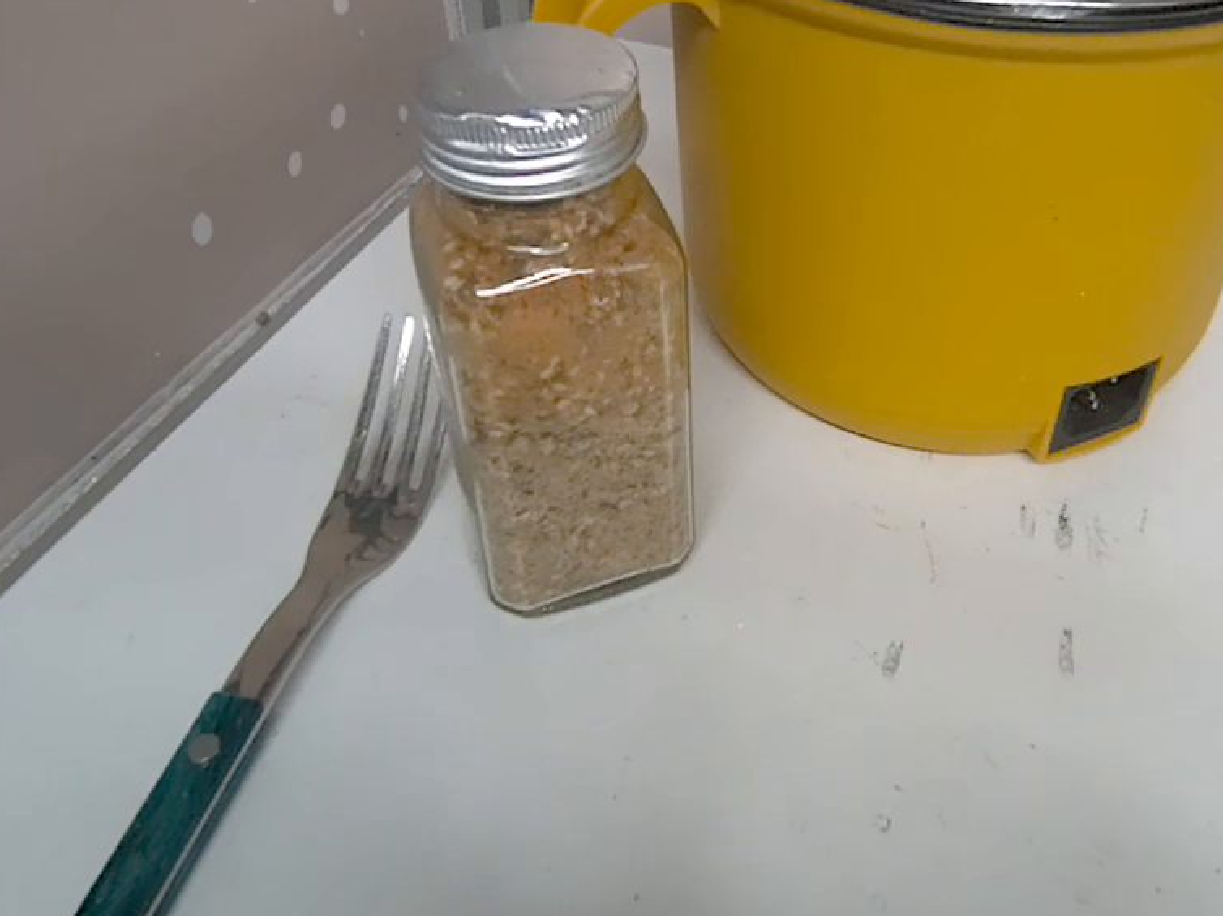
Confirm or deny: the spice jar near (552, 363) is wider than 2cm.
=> Yep
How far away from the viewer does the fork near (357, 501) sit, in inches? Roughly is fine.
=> About 11in
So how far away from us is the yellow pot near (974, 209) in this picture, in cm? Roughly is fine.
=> About 24cm
